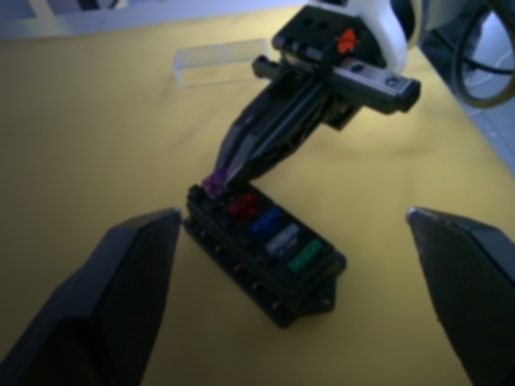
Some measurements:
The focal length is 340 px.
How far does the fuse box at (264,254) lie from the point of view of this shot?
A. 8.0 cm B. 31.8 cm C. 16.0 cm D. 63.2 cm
C
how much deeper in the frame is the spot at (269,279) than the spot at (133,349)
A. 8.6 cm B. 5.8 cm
A
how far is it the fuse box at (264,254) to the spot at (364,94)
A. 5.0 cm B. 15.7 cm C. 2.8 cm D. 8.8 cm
D
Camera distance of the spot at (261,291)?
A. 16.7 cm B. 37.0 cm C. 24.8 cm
A
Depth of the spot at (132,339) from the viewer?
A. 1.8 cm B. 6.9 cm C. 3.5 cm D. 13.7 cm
B
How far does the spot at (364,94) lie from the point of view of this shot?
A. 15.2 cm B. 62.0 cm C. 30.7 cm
A
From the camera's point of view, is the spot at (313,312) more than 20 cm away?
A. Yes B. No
B
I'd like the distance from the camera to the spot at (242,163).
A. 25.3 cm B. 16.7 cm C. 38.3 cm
B
